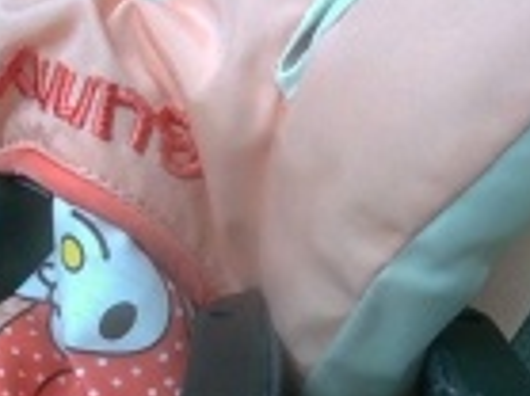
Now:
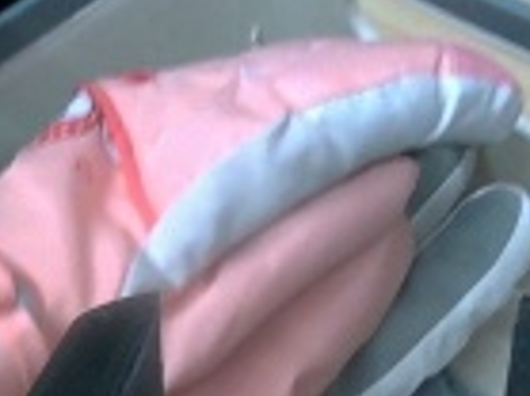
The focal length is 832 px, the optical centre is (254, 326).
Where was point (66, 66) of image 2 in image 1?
hidden
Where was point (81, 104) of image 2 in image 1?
moved
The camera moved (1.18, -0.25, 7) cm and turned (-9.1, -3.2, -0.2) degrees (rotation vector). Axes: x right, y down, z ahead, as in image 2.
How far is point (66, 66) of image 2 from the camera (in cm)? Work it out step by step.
Match in image 1: hidden, so can't triangulate
Depth ≈ 26.1 cm
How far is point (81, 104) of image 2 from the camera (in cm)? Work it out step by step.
Match in image 1: it moved, so can't triangulate
Depth ≈ 17.3 cm
